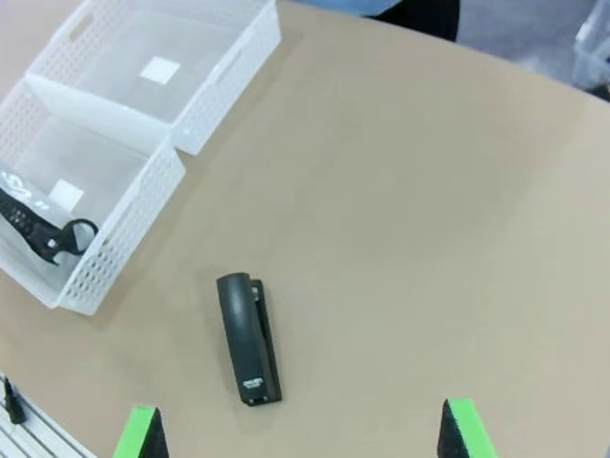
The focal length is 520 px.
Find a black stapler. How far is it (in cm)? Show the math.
Location: (248, 339)
Endpoints: (237, 274), (260, 404)
Span in the image = √((260 − 237)² + (404 − 274)²) = 132 px
Real span ≈ 11.6 cm
Depth = focal length × real span ÷ span in the image = 520 × 11.6 ÷ 132 = 45.7 cm
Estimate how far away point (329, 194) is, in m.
0.52
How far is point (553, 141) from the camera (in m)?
0.49
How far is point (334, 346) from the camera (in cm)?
46.6
